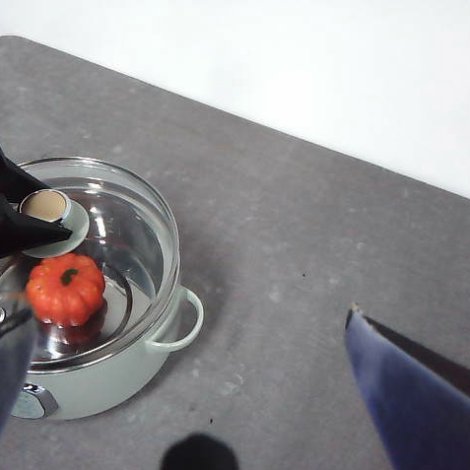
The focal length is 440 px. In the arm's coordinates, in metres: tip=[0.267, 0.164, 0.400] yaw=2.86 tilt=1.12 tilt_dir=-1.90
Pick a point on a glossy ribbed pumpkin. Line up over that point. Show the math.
Glossy ribbed pumpkin: at (66, 289)
Going straight down, the gripper lands: below the picture
Gap right in the picture ≈ -0.099 m
Gap up in the picture ≈ 0.197 m
Picture right, in the arm's axes = (cos(yaw), sin(yaw)) = (cos(2.86), sin(2.86)) = (-0.961, 0.278)
Picture up, in the arm's axes = (-sin(yaw), cos(yaw)) = (-0.278, -0.961)
Move = gap right * picture right + gap up * picture up = -0.099 * (-0.961, 0.278) + 0.197 * (-0.278, -0.961) = (0.040, -0.217) m
Target = tip + move = (0.267, 0.164) + (0.040, -0.217) = (0.307, -0.053) m
Distance to move = sqrt(0.040^2 + (-0.217)^2) = 0.221 m
Lined up already (within 0.02 m)? 0.221 >= 0.02, so no
